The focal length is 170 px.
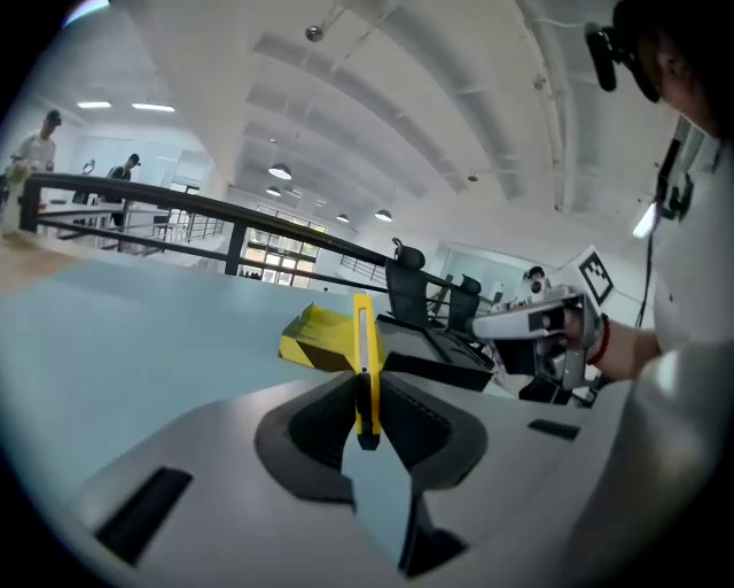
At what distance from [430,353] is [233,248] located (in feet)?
2.85

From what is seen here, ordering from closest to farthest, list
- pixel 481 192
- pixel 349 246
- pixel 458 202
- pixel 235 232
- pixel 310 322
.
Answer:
pixel 310 322 < pixel 235 232 < pixel 349 246 < pixel 481 192 < pixel 458 202

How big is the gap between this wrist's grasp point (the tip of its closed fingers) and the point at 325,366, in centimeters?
21.6

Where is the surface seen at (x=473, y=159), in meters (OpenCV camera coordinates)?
(2.231, -2.776, 2.816)

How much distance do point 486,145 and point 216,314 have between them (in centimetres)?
400.2

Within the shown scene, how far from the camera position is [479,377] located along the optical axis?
0.31m

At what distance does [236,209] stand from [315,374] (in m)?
0.71

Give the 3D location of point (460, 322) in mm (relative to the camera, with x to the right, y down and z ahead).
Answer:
(945, 327, 1629)

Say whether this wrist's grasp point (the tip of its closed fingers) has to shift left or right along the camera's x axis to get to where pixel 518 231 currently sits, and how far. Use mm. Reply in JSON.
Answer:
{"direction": "right", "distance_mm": 3503}

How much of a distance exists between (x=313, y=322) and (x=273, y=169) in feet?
13.86

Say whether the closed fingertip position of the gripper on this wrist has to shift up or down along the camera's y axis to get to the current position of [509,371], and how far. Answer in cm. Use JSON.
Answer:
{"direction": "down", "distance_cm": 5.0}

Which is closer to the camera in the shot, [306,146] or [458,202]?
[306,146]

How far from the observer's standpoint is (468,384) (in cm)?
31.2

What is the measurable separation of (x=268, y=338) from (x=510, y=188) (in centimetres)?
504.6

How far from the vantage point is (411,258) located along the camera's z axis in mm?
1059

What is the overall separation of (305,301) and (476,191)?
5.14m

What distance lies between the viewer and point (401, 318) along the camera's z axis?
90.1cm

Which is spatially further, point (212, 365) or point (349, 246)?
point (349, 246)

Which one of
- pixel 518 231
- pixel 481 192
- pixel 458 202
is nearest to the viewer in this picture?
pixel 518 231

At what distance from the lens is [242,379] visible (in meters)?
0.20

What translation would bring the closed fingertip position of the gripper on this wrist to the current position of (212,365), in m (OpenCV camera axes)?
(-0.242, 0.061, 0.088)

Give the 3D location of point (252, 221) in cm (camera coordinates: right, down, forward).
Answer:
(-48.8, -29.4, 63.2)

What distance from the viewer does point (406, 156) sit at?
11.821 feet

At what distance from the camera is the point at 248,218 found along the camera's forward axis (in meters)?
0.61

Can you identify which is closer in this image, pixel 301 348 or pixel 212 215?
pixel 301 348

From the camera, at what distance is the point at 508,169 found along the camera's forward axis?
8.077 ft

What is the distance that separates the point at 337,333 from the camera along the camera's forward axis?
1.430 ft
